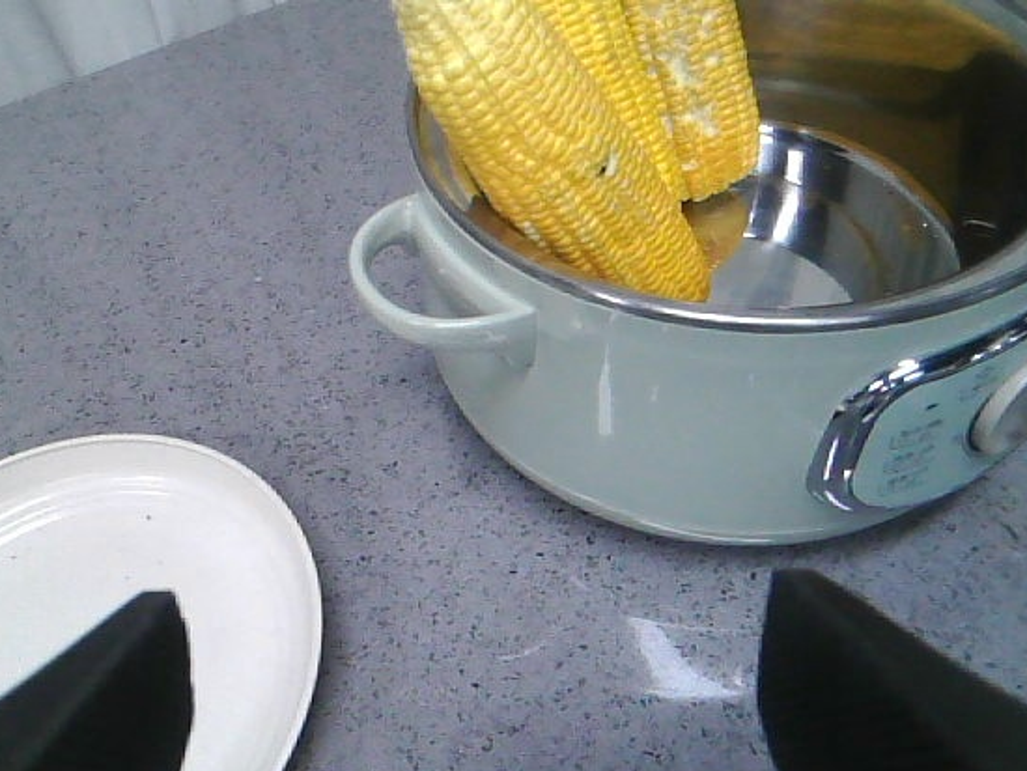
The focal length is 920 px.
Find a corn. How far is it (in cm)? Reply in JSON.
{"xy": [542, 140], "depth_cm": 27.4}
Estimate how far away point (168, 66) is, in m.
0.622
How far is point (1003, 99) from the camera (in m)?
0.338
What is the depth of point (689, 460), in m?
0.296
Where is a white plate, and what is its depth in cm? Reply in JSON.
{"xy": [43, 540], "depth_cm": 38.0}
